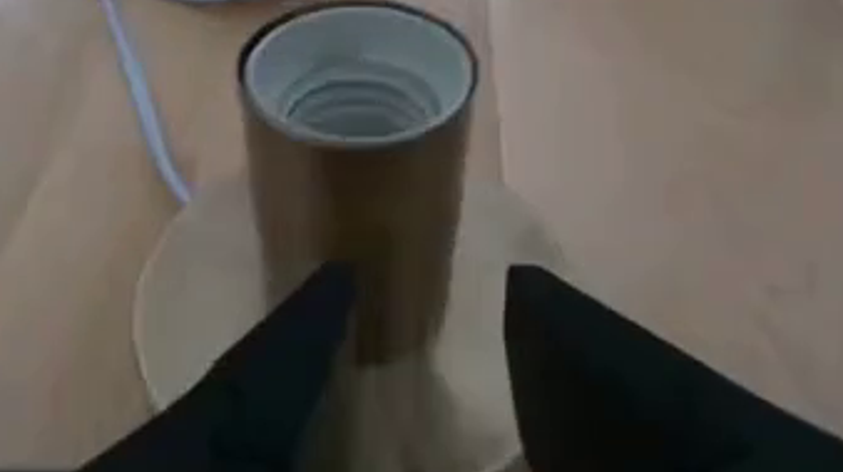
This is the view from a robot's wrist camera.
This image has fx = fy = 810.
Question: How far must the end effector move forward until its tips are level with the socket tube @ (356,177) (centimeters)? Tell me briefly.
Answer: About 1.0cm, forward only.

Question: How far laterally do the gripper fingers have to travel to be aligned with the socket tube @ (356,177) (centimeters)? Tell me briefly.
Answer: About 0.9cm left.

